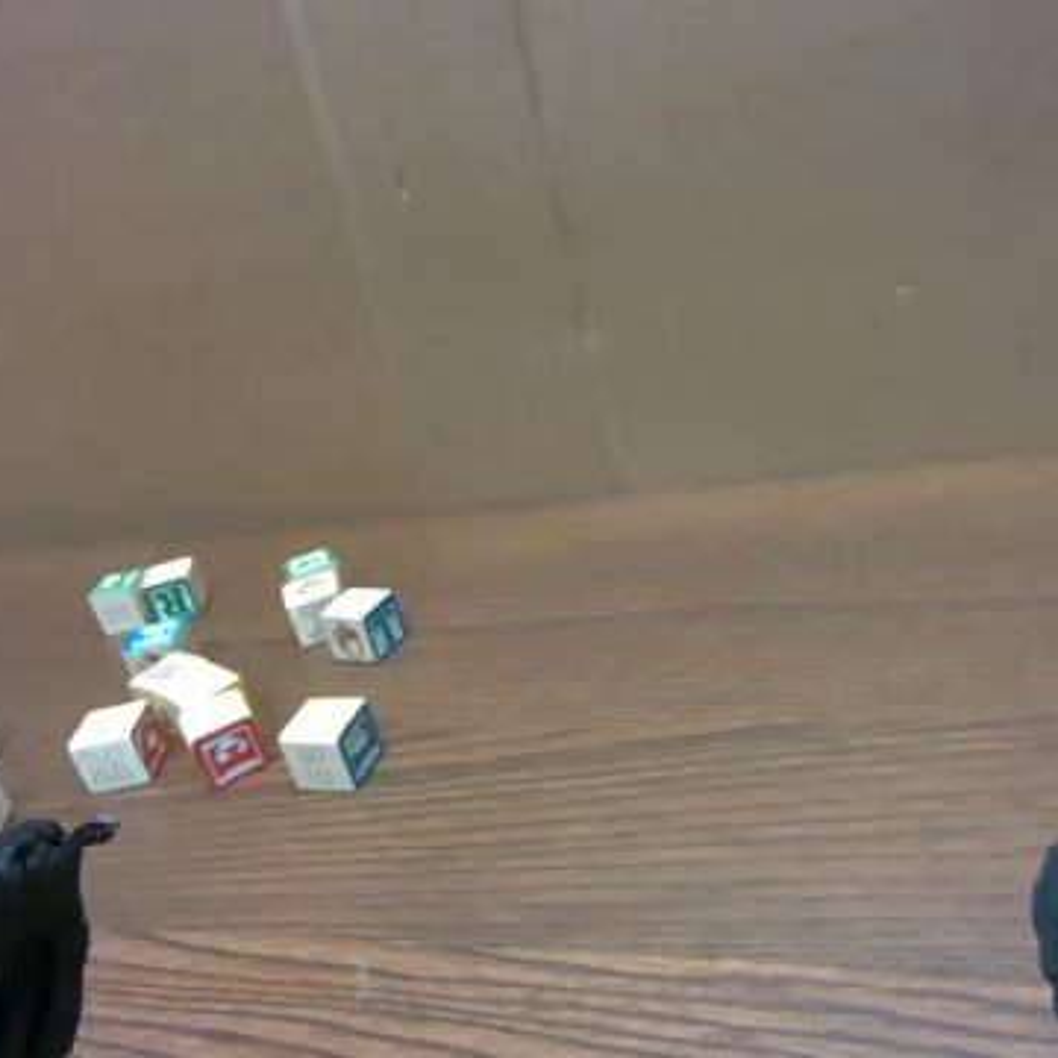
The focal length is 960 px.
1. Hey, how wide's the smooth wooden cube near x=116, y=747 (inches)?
approximately 1.6 in
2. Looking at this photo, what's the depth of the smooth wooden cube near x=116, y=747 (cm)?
approximately 44.9 cm
